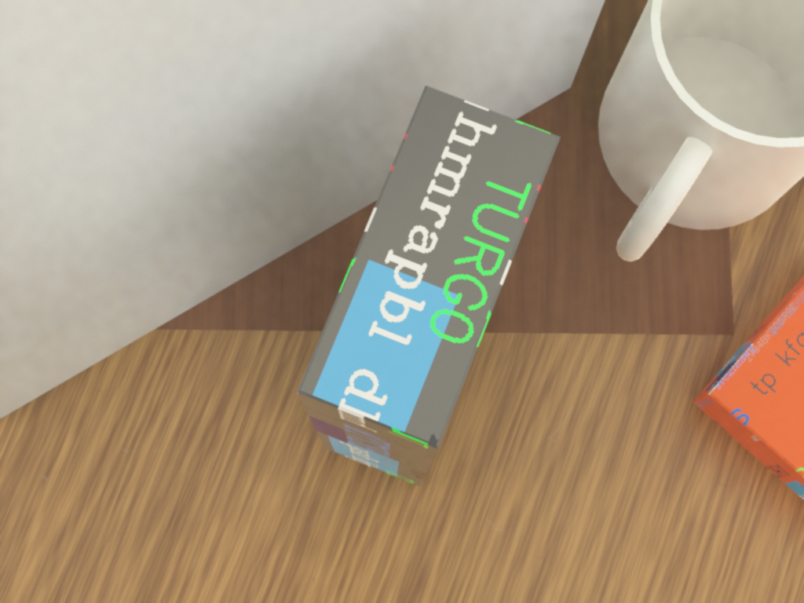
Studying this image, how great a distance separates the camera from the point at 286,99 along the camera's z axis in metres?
0.364

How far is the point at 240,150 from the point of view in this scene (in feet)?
1.248

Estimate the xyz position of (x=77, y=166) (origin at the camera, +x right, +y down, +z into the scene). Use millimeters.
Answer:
(-81, -34, 325)

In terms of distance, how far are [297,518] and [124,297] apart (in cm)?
11.2

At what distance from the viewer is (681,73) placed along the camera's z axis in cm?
52.8

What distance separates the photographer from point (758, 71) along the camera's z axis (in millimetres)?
529

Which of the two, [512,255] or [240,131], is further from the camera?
[240,131]

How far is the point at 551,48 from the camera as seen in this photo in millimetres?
464

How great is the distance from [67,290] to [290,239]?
0.374ft

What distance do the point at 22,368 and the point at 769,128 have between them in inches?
12.01

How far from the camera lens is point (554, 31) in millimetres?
448

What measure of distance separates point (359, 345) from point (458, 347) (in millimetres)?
26

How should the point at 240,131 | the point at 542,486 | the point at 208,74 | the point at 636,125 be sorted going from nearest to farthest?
the point at 208,74, the point at 240,131, the point at 636,125, the point at 542,486

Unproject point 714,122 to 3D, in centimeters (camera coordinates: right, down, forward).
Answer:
(10.1, -5.8, 41.7)

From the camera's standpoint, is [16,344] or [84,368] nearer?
[16,344]

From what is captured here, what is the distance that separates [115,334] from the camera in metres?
0.484

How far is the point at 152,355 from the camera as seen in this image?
0.507 meters
